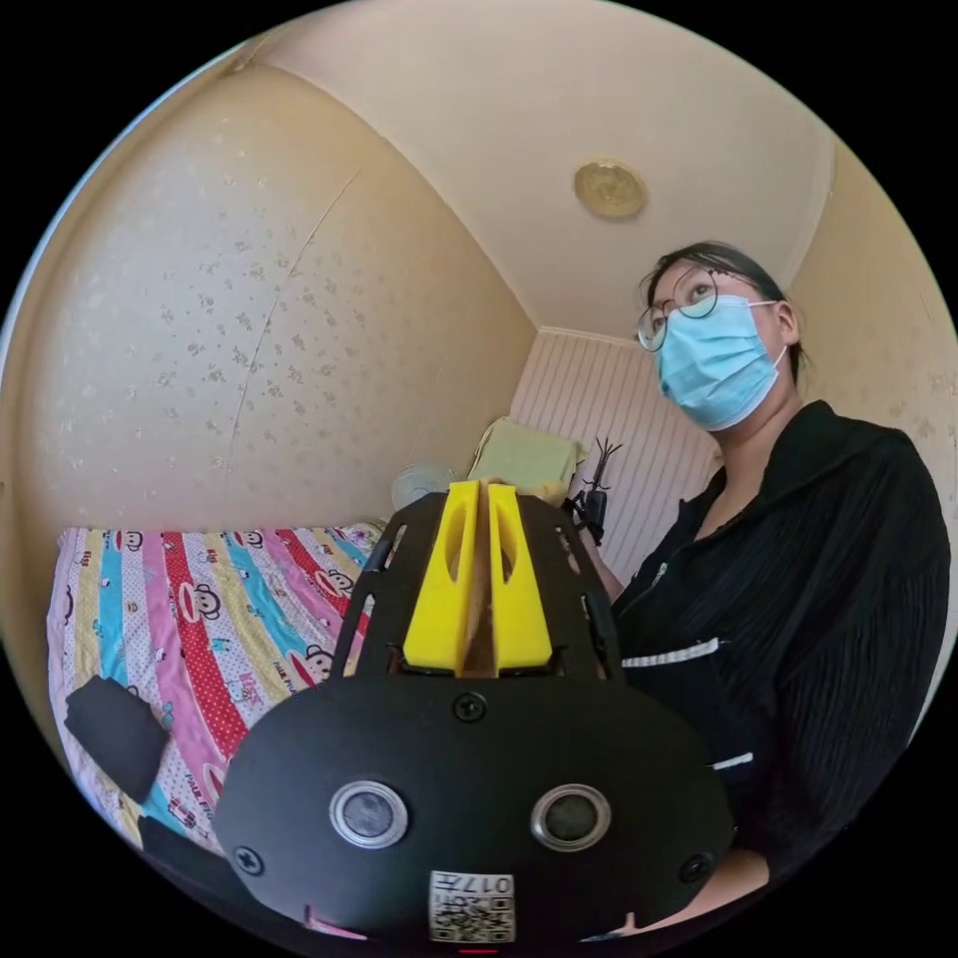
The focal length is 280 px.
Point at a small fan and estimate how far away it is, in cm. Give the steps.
Location: (410, 484)
Edges: (392, 492), (451, 470)
Size in the image = √((451 − 392)² + (492 − 470)²) = 63 px
True size ≈ 35.6 cm
Distance = focal length × true size ÷ size in the image = 280 × 35.6 ÷ 63 = 158.2 cm
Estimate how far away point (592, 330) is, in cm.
248.7
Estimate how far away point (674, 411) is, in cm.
223.9
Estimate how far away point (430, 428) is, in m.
2.016
